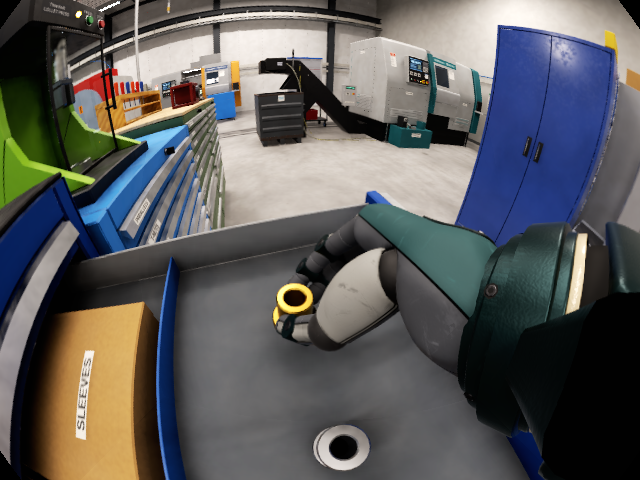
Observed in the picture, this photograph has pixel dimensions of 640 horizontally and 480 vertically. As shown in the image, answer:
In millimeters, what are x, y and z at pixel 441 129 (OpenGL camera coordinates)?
(3097, 2817, -4859)

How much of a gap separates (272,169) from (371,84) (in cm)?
321.5

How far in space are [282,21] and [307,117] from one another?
750.7 centimetres

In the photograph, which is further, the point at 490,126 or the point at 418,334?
the point at 490,126

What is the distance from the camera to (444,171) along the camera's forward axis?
11.238ft

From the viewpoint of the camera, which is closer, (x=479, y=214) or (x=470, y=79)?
(x=479, y=214)

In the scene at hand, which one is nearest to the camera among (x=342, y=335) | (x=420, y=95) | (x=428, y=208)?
(x=342, y=335)

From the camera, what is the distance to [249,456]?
0.112 metres

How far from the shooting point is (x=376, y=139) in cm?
474.6

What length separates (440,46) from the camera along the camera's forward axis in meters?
5.754

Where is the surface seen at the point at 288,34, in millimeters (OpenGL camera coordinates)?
(-1494, 9746, -7820)

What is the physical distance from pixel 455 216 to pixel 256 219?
213.0cm

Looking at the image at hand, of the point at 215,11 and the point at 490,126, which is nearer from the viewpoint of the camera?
the point at 490,126

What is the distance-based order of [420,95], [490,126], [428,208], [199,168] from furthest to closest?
1. [420,95]
2. [428,208]
3. [490,126]
4. [199,168]

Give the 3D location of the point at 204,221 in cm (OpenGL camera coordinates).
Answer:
(-51.1, 8.2, -93.3)

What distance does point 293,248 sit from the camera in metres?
0.300

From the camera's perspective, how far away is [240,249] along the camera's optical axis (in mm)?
271

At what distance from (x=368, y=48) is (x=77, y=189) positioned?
569.7cm

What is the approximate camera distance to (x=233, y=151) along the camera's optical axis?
394.2 centimetres

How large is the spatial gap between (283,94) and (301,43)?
8.352 metres

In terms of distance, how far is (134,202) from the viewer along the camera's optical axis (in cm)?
34.8

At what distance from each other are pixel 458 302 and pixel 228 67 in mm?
10037

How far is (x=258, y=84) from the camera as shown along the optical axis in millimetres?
9043
